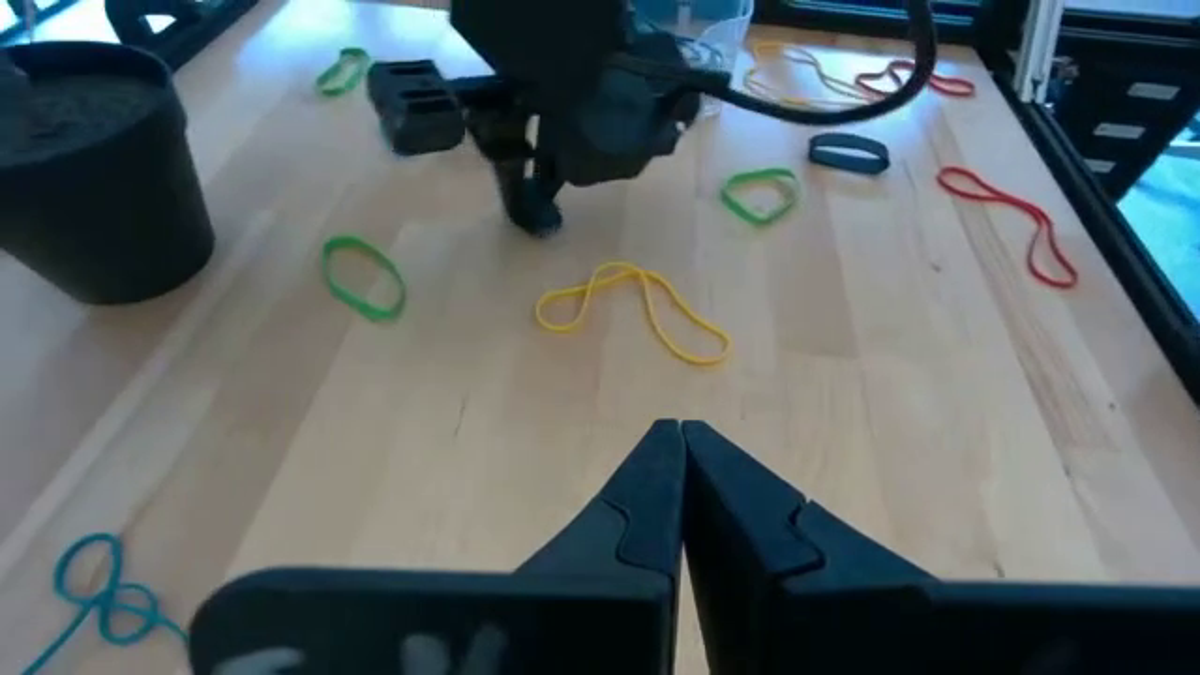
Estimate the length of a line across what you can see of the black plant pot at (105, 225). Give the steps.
Actual span ≈ 13.9 cm
Opposite edges: (106, 44), (106, 302)
Span in pixels = 302 - 44 = 258 px
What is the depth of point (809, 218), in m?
0.42
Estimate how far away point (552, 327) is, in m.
0.34
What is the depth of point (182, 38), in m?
0.50
